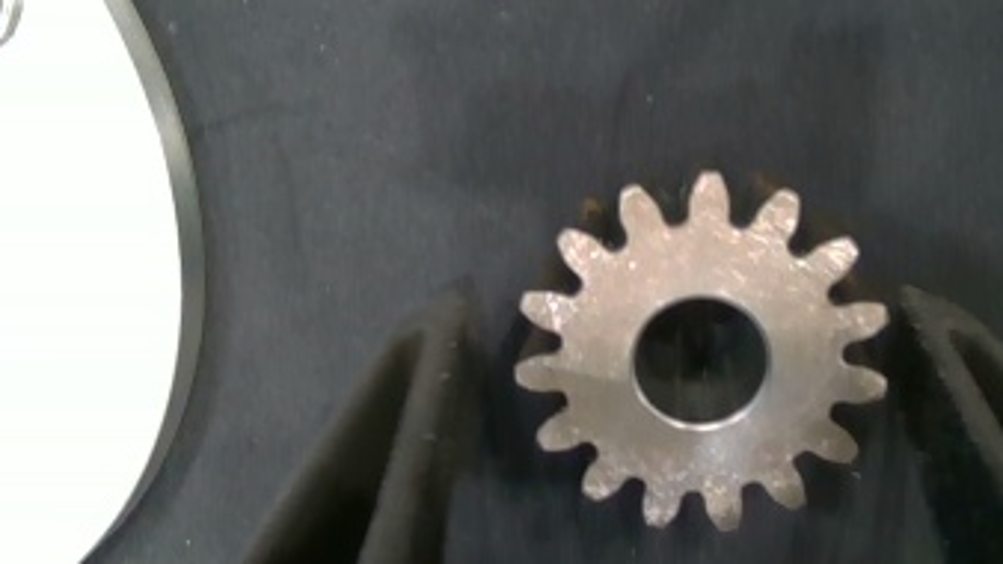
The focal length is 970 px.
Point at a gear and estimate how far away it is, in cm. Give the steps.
Pixel: (698, 259)
Opposite edges: (692, 491), (718, 178)
Apparent size = √((718 − 692)² + (491 − 178)²) = 314 px
Real size ≈ 3.7 cm
Distance = focal length × real size / apparent size = 970 × 3.7 / 314 = 11.4 cm
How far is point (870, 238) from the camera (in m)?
0.126
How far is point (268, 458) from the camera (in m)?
0.143
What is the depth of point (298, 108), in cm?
12.7
